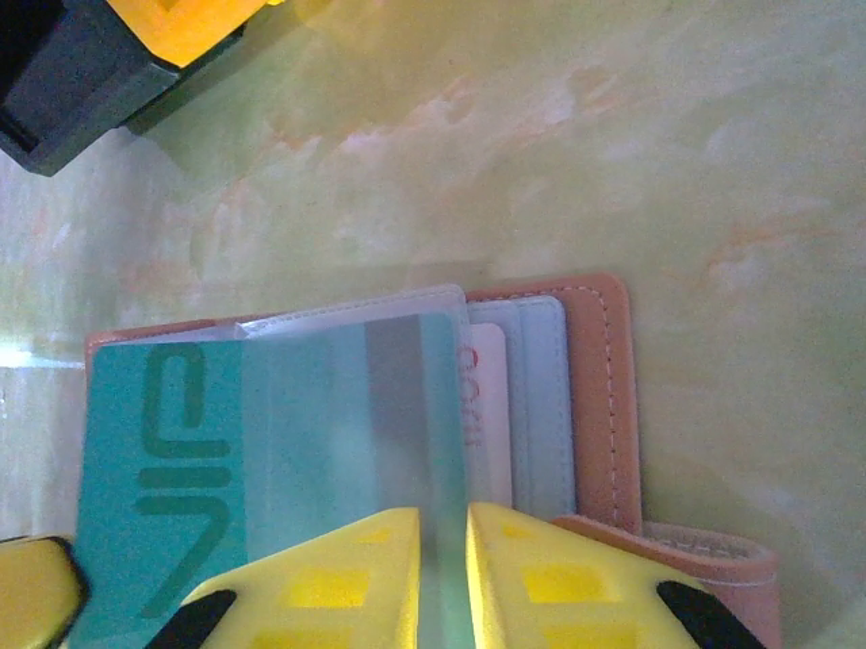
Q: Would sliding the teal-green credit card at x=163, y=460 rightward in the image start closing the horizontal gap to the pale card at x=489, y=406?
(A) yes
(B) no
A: (A) yes
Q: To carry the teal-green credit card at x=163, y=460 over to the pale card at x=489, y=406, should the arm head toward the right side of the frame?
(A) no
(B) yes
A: (B) yes
